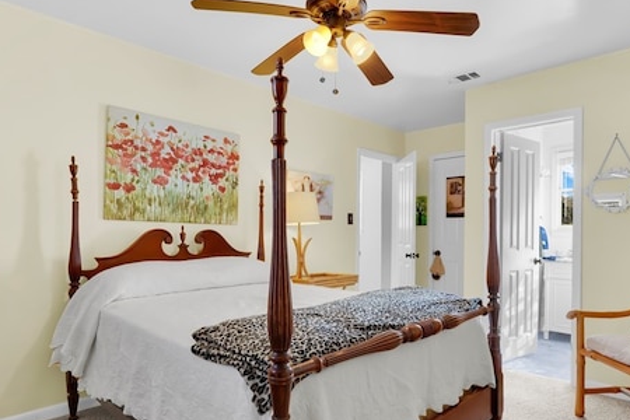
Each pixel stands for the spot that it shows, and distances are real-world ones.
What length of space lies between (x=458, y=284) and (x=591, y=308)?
2100 mm

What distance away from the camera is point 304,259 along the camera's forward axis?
4113mm

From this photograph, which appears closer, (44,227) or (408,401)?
(408,401)

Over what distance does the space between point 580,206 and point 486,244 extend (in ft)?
2.65

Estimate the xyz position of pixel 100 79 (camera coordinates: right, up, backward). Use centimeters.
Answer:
(-144, 87, -296)

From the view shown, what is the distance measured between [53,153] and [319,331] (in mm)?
2207

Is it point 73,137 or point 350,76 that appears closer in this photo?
point 73,137

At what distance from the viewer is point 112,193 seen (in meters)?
2.97

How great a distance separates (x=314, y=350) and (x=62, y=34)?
269 centimetres

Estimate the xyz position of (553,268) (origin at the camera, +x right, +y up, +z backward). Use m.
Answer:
(2.67, -0.65, -4.54)

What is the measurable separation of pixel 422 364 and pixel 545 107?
8.81 ft

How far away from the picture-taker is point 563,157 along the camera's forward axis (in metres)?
4.98

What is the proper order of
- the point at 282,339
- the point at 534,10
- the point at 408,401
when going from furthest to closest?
the point at 534,10, the point at 408,401, the point at 282,339

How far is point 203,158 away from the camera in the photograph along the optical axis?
3.42 meters

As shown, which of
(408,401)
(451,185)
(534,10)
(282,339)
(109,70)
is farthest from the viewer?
(451,185)

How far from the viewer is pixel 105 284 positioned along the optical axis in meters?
2.45

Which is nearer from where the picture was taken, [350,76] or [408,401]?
[408,401]

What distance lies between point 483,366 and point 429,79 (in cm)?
247

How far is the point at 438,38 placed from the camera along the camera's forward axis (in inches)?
112

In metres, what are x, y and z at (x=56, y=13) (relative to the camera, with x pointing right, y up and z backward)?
(-1.57, 1.19, -2.71)

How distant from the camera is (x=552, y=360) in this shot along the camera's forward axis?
3.79 meters

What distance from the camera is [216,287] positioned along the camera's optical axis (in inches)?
112

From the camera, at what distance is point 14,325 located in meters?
2.57
